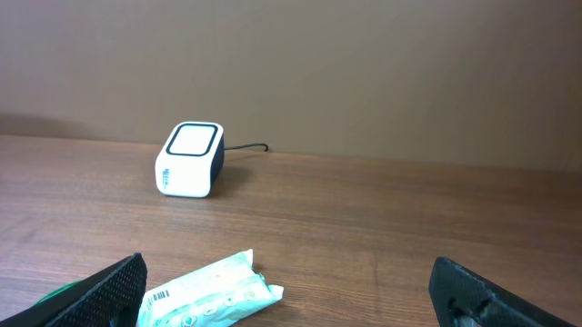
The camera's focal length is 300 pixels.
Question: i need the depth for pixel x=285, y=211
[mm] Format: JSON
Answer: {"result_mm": 440}

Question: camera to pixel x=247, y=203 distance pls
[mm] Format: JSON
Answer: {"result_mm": 456}

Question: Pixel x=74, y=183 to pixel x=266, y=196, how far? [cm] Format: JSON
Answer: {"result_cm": 33.1}

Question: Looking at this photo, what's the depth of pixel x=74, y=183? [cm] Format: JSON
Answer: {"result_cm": 49.7}

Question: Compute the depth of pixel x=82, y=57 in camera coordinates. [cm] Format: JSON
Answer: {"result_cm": 60.5}

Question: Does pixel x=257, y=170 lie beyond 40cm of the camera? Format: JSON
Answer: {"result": true}

